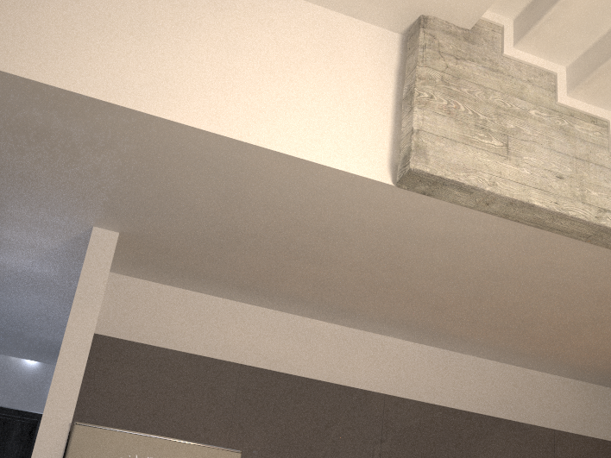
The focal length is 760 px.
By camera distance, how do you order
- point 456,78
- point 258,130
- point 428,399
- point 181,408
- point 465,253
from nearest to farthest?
point 258,130 → point 456,78 → point 465,253 → point 181,408 → point 428,399

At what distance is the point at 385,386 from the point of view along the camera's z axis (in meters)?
5.00

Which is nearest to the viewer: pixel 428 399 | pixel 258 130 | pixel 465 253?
pixel 258 130

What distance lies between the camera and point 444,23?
3.51 m

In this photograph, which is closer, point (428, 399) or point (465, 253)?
point (465, 253)

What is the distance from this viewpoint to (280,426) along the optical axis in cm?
430

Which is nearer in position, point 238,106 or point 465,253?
point 238,106

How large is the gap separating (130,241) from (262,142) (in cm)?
137

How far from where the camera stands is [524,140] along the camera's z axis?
341 cm

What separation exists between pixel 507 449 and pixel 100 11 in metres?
3.46

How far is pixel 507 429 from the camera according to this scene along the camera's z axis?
478cm

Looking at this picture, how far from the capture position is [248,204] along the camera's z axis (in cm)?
363

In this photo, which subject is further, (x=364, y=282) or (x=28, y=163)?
(x=364, y=282)

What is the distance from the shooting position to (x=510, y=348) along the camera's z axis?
5056 mm

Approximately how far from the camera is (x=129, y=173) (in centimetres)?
350

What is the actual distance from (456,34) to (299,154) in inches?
38.7

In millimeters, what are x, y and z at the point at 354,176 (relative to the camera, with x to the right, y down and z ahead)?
(209, -225, 3269)

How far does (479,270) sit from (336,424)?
125cm

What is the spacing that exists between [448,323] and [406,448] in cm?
81

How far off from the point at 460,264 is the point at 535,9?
1305 millimetres

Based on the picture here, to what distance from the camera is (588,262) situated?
375cm

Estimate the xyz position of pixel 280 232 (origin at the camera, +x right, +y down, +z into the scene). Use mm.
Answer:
(-124, 18, 3867)

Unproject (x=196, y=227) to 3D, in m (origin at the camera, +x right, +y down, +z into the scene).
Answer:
(-0.56, -0.01, 3.93)
